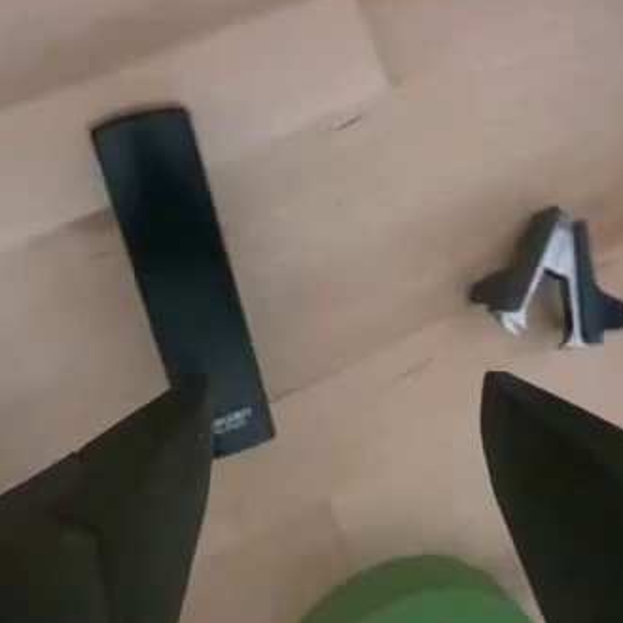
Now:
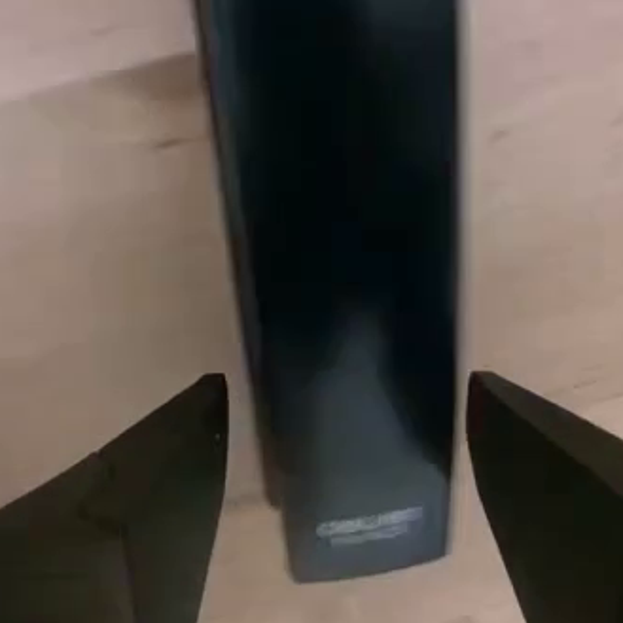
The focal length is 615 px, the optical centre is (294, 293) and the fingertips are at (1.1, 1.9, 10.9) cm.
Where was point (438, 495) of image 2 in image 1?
[259, 401]
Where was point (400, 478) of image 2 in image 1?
[239, 395]
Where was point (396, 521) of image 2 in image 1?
[239, 417]
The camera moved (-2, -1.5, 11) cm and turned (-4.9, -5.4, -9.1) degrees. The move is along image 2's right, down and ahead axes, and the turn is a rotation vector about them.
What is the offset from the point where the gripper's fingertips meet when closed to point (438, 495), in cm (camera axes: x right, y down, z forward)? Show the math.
In image 1: (259, 401)
Lens distortion: small
Corrected for the turn = (259, 401) rotated by (4.9, 5.4, 9.1) degrees = (305, 345)
Disparity in y = 345 - 495 = -150 px
Pixels from centre = 345 - 293 = 52 px
Depth = (focal length * move down - pixels from centre * move ahead) / disparity = (615 * (-1.5) - 52 * 11) / (-150) = (-922.5 - 572) / (-150) = -1494.5 / (-150) = 10.0 cm
Right of the camera = (x - centre x) * depth / focal length = (438 - 294) * 10.0 / 615 = 2.3 cm
Down from the camera = (y - centre y) * depth / focal length = (495 - 293) * 10.0 / 615 = 3.3 cm
Offset = (right, down, depth) - fingertips = (2.3, 3.3, 10.0) - (1.1, 1.9, 10.9) = (1.2, 1.4, -0.9) cm
Between the fingers? yes
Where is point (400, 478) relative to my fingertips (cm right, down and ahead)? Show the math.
In image 1: (239, 395)
Lens distortion: small
Corrected for the turn = (239, 395) rotated by (4.9, 5.4, 9.1) degrees = (286, 336)
Disparity in y = 336 - 478 = -142 px
Pixels from centre = 336 - 293 = 43 px
Depth = (focal length * move down - pixels from centre * move ahead) / disparity = (615 * (-1.5) - 43 * 11) / (-142) = (-922.5 - 473) / (-142) = -1395.5 / (-142) = 9.8 cm
Right of the camera = (x - centre x) * depth / focal length = (400 - 294) * 9.8 / 615 = 1.7 cm
Down from the camera = (y - centre y) * depth / focal length = (478 - 293) * 9.8 / 615 = 2.9 cm
Offset = (right, down, depth) - fingertips = (1.7, 2.9, 9.8) - (1.1, 1.9, 10.9) = (0.6, 1.0, -1.1) cm
Between the fingers? yes
